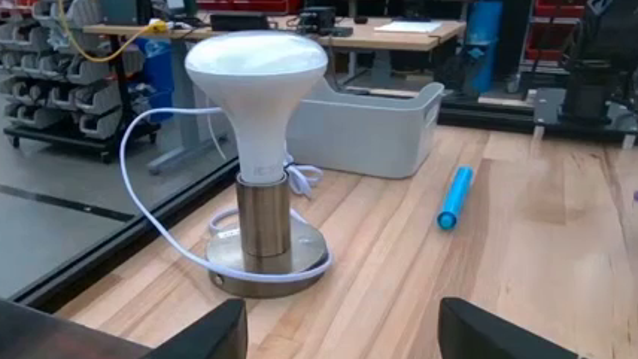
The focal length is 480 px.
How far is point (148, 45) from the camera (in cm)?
334.7
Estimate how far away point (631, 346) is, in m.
0.31
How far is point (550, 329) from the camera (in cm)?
32.6
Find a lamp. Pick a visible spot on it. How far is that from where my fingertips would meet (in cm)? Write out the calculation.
Where the fingertips would meet: pixel (348, 324), depth: about 11.0 cm
Lamp: pixel (255, 70), depth: about 29.2 cm
Ahead = object depth - fingertip depth = 29.2 - 11.0 = 18.2 cm
Right of the fingertips: about -3.9 cm
Down from the fingertips: about -12.2 cm
Total distance = sqrt(ahead^2 + right^2 + down^2) = sqrt(18.2^2 + (-3.9)^2 + (-12.2)^2) = 22.3 cm
